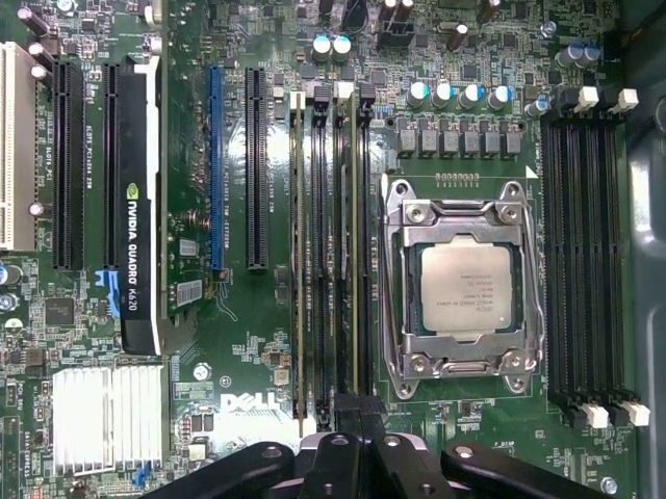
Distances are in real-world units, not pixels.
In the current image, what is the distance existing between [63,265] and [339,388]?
0.130 m

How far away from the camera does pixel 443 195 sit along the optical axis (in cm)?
19.8

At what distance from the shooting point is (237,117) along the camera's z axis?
190 mm

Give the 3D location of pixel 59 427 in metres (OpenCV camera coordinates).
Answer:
(-0.112, 0.071, 0.169)

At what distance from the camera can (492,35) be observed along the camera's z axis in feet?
0.667

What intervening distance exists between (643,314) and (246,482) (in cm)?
20.5

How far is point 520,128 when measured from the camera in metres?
0.203

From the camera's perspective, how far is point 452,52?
7.91 inches

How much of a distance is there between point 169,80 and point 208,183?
57 mm

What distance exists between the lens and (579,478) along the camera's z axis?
7.93 inches

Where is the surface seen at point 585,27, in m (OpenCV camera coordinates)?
(0.130, -0.117, 0.209)

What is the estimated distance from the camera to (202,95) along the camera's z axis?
0.526 feet

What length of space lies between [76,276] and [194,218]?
3.09 inches

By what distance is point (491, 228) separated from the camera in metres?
0.194

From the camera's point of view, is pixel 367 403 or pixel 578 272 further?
pixel 578 272

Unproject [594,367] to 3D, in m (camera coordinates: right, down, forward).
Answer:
(0.128, 0.054, 0.198)

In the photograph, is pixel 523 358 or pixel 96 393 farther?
pixel 523 358

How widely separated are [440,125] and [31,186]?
187mm

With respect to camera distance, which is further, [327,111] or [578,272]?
[578,272]

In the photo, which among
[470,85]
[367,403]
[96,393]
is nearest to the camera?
[367,403]

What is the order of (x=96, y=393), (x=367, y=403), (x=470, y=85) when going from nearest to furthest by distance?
(x=367, y=403) → (x=96, y=393) → (x=470, y=85)

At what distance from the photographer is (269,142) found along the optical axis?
0.191 meters

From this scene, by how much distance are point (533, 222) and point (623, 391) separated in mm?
90
